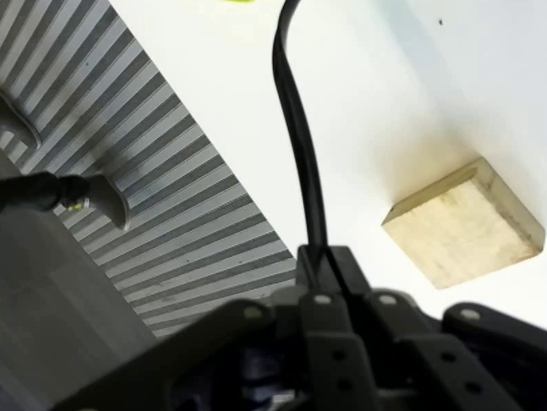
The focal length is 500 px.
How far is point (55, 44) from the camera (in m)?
1.642
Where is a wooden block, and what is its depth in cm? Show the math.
Location: (464, 228)
Edges: (411, 258), (519, 200)
Apparent span = √((519 - 411)² + (258 - 200)²) = 123 px
Real span ≈ 7.9 cm
Distance = focal length · real span / apparent span = 500 · 7.9 / 123 = 32.1 cm
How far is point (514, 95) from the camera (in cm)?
29.3
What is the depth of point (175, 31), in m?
0.397
